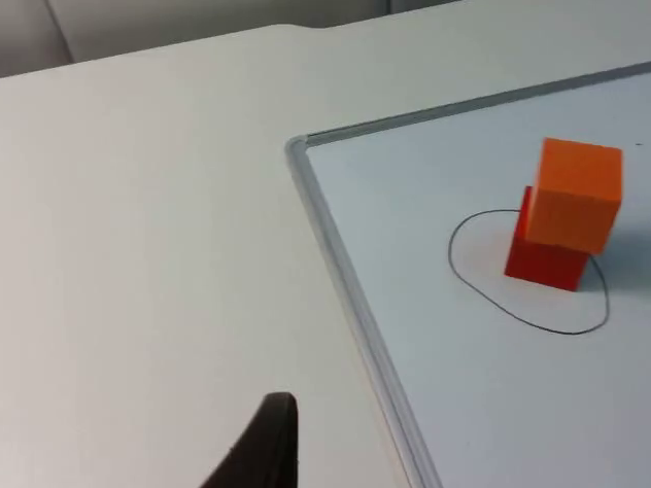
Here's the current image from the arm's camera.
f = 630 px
**Question:** Compute the depth of the spot at pixel x=245, y=111 in camera coordinates.
a) 64.6 centimeters
b) 29.8 centimeters
**Answer:** a

**Question:** Let me know the depth of the spot at pixel x=187, y=137.
a) 62.2 centimeters
b) 293.3 centimeters
c) 135.1 centimeters
d) 28.7 centimeters
**Answer:** a

**Question:** In this photo, does the spot at pixel x=56, y=309 lie less than 77 centimeters from the point the shot was taken from?
a) Yes
b) No
**Answer:** a

